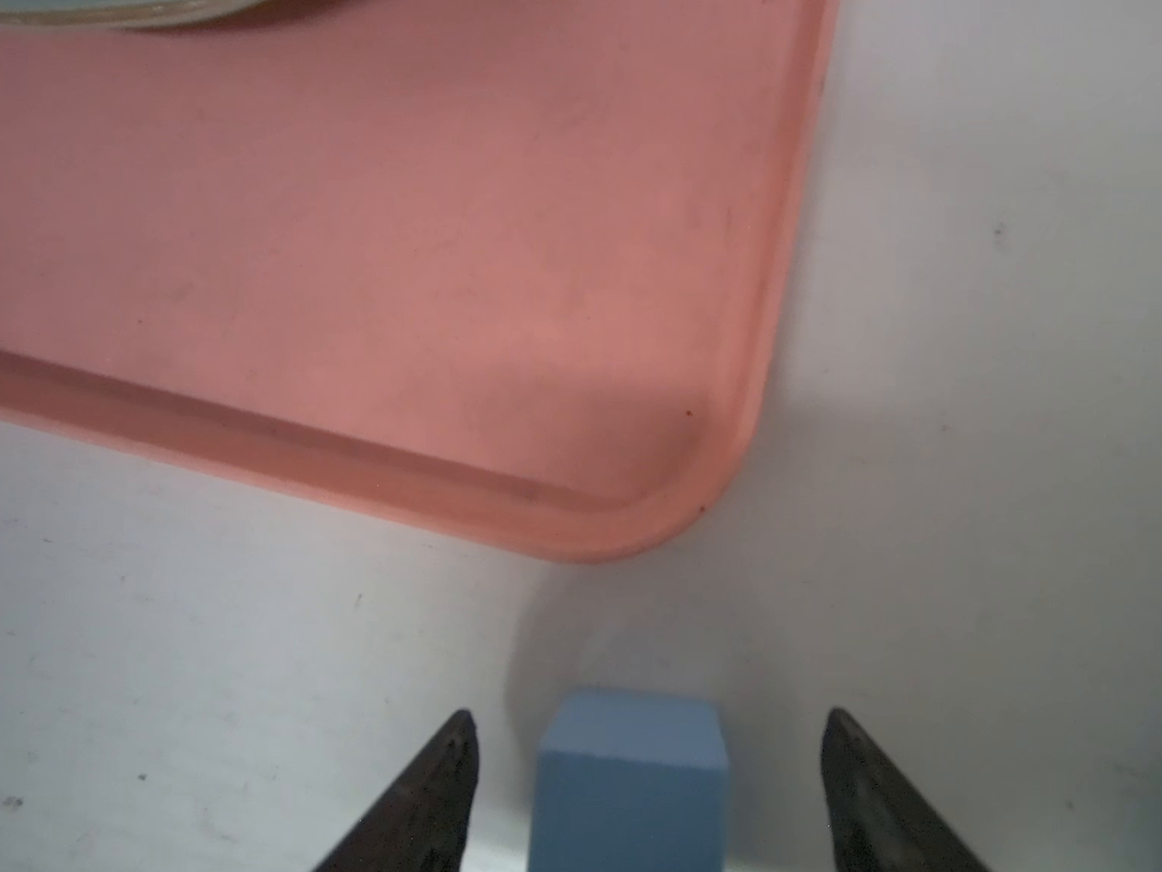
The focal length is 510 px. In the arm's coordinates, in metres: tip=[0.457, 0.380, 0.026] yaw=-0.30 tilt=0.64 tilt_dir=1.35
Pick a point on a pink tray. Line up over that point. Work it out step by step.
Pink tray: pixel (401, 273)
Going straight down, the gripper lands at: (653, 736)
Offset right in the image ~ -0.059 m
Offset up in the image ~ 0.090 m
Image right, in the arm's axes = (cos(yaw), sin(yaw)) = (cos(-0.30), sin(-0.30)) = (0.955, -0.296)
Image up, in the arm's axes = (-sin(yaw), cos(yaw)) = (0.296, 0.955)
Move = offset right * image right + offset up * image up = -0.059 * (0.955, -0.296) + 0.090 * (0.296, 0.955) = (-0.030, 0.103) m
New position = tip + move = (0.457, 0.380) + (-0.030, 0.103) = (0.427, 0.483) m
Length of the move = sqrt((-0.030)**2 + 0.103**2) = 0.107 m
Lined up to begin with (within 0.02 m)? 0.107 >= 0.02, so no
